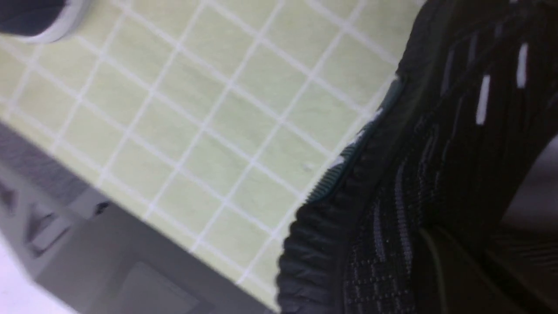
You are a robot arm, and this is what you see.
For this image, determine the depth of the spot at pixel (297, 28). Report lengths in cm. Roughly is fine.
29 centimetres.
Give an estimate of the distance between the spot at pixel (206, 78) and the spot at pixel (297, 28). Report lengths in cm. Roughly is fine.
Roughly 8 centimetres.
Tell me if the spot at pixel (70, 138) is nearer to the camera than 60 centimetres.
yes
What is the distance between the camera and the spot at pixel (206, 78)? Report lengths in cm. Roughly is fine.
About 31 centimetres from the camera.
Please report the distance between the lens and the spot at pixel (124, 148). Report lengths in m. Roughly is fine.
Around 0.33 metres.
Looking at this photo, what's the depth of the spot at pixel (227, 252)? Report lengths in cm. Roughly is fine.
Somewhere near 34 centimetres.
